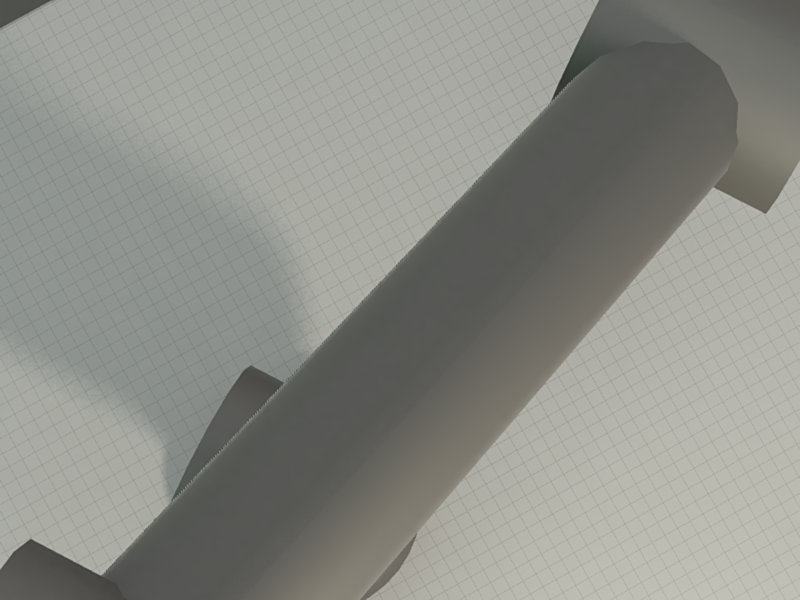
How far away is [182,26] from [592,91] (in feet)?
1.54

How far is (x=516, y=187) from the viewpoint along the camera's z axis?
93.6cm

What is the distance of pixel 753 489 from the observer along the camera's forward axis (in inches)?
53.72

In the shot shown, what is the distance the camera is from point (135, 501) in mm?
1367

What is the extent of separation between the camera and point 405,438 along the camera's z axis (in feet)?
2.84

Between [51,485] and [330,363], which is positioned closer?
[330,363]

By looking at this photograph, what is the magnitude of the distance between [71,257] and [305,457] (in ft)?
1.84

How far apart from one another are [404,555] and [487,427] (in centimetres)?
44.5

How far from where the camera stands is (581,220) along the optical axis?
0.93 m

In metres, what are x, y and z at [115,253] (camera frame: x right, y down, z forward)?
(-0.160, -0.026, 1.381)

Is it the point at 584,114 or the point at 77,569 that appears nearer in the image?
the point at 77,569

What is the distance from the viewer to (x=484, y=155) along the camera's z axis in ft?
4.54

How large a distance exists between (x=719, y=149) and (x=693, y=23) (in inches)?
2.04

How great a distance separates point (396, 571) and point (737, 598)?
0.627 ft

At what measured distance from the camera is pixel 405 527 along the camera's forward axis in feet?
2.85

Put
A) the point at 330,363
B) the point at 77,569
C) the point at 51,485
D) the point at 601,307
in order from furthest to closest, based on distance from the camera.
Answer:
the point at 51,485 > the point at 601,307 > the point at 330,363 > the point at 77,569

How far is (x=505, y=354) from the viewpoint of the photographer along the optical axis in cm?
89.8

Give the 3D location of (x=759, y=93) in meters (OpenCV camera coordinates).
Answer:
(0.144, -0.083, 0.988)

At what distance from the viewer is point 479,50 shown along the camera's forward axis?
1.39 meters

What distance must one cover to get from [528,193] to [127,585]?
0.23 m

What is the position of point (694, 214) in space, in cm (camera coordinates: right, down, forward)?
(16.5, -4.8, 138.0)

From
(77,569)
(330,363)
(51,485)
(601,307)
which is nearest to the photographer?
(77,569)
